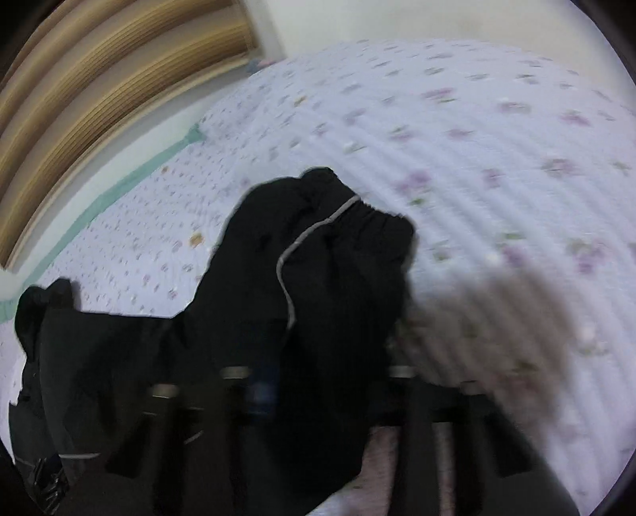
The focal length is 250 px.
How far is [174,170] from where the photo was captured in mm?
518

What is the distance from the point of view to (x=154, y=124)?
0.555 meters

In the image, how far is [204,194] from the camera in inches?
14.52

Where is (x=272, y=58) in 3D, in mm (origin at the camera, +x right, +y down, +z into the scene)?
(-127, -578, 498)

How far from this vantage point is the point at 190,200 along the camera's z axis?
381mm

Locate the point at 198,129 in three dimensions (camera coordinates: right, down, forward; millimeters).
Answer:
(-365, -412, 602)

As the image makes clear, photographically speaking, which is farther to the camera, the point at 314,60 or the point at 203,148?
the point at 203,148

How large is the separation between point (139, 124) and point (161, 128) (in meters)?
0.084

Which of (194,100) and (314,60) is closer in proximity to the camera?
(314,60)

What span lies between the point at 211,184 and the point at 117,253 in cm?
24.9

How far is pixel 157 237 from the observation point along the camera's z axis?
1.111 ft

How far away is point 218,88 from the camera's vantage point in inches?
22.76

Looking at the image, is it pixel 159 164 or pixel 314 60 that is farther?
pixel 159 164

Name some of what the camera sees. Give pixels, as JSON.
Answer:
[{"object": "outstretched sleeve", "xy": [318, 278]}]

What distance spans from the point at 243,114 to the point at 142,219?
1.011ft

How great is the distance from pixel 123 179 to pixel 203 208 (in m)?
0.602

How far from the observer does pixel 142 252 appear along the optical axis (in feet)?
1.073

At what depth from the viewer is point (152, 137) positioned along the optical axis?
57.9 centimetres
